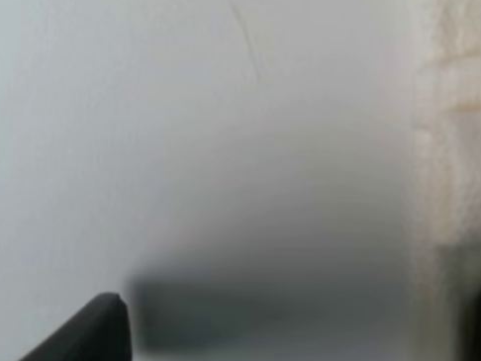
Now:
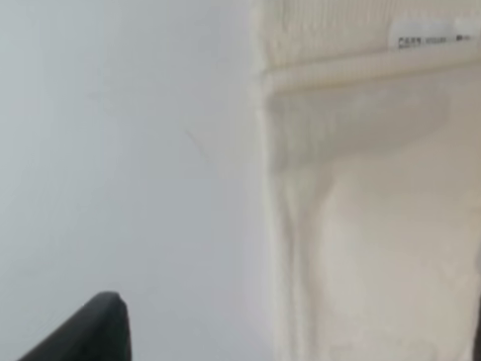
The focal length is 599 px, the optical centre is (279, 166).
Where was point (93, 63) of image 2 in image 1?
out of view
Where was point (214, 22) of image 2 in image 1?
out of view
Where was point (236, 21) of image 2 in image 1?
out of view
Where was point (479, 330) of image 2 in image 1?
on the gripper
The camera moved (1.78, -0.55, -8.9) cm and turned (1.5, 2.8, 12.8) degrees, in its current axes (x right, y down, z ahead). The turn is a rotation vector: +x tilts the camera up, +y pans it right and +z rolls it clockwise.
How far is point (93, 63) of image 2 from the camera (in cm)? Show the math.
In image 1: out of view, so can't triangulate
Depth ~ 17.9 cm
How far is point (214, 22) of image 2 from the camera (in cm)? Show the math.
In image 1: out of view, so can't triangulate
Depth ~ 17.9 cm
